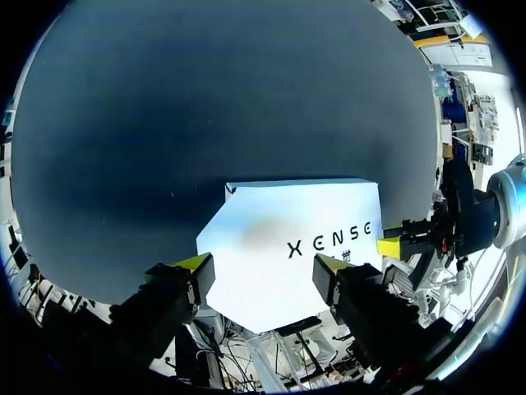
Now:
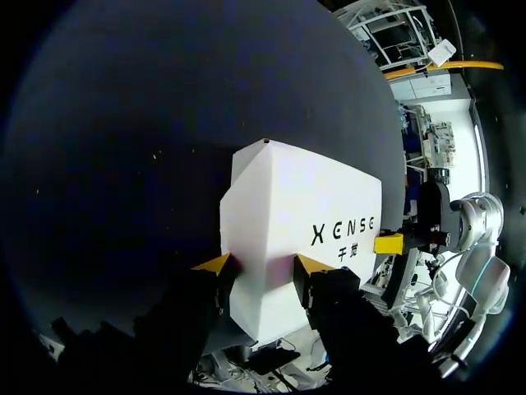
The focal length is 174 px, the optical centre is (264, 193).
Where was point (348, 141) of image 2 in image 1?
[349, 144]
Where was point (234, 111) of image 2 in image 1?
[224, 152]
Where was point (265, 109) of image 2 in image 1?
[251, 142]
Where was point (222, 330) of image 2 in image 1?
hidden
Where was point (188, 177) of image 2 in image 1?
[199, 205]
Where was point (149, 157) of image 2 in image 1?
[173, 197]
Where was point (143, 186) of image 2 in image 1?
[173, 213]
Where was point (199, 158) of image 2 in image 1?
[204, 192]
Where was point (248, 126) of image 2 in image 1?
[237, 161]
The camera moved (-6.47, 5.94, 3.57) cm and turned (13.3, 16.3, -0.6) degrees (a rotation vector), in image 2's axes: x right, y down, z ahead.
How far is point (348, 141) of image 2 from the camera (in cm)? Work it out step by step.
Same point in image 1: (349, 144)
Lens distortion: too large to triangulate
Depth: about 21.7 cm
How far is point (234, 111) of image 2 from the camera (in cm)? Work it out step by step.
Same point in image 1: (224, 152)
Lens distortion: too large to triangulate
Depth: about 12.2 cm
